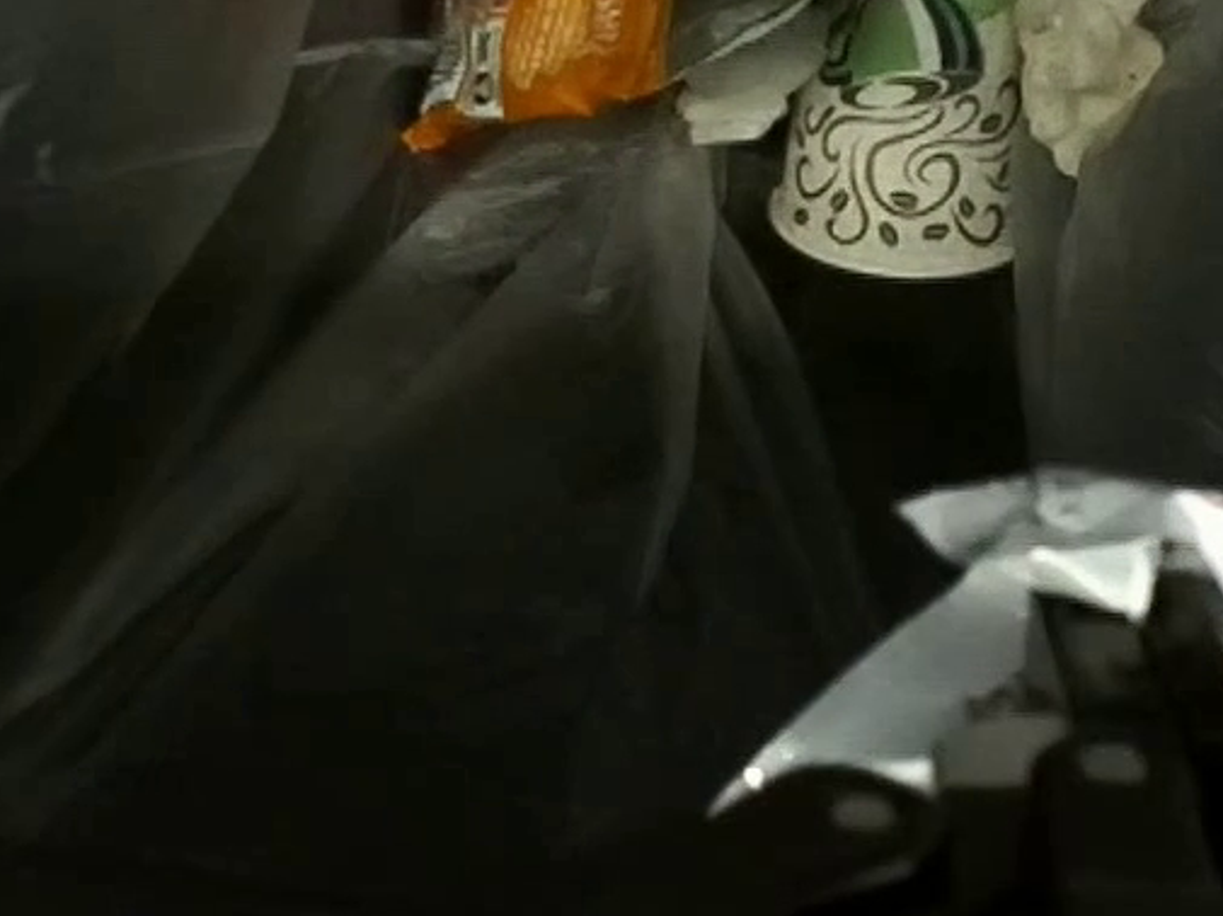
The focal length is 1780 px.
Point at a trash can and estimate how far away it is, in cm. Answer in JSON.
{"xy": [296, 500], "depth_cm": 48.5}
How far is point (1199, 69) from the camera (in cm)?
44.0
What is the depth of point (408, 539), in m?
0.492
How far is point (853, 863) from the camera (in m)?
0.116
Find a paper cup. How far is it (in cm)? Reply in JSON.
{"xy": [909, 107], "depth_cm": 51.7}
